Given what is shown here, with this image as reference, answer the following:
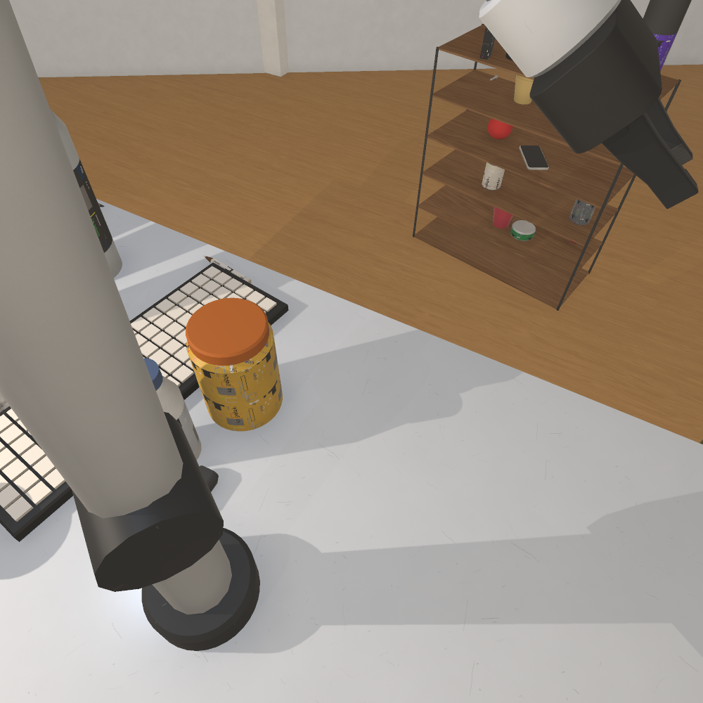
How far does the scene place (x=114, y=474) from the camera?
23.1 centimetres

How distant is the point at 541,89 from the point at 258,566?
0.42 meters

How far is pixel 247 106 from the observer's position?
2871 millimetres

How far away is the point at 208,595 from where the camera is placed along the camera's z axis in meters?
0.38

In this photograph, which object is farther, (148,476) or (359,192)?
(359,192)

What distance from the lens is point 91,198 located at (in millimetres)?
614

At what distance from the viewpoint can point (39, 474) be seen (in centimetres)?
48.8

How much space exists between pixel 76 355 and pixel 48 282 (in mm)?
31

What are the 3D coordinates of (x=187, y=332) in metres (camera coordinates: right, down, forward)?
(-0.145, -0.016, 0.462)

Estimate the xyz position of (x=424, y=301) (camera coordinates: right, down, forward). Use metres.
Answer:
(0.264, -0.180, 1.902)

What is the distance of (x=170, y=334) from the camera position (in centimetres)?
60.0

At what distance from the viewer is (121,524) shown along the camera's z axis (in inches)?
10.01

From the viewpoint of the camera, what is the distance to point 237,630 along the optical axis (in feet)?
1.35

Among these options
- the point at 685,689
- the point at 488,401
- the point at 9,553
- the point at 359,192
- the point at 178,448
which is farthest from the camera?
the point at 359,192

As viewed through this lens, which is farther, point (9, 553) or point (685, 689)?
point (9, 553)

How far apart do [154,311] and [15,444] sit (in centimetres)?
20.2

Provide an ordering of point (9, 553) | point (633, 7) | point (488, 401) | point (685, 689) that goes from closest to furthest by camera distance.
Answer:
point (633, 7)
point (685, 689)
point (9, 553)
point (488, 401)

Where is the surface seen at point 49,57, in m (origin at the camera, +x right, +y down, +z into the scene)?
(-1.727, -1.683, 2.997)

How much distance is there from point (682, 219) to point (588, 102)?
2.36m

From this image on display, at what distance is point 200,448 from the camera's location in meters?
0.52

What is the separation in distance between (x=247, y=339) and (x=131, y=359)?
0.830 feet

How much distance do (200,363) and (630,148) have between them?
0.36 m
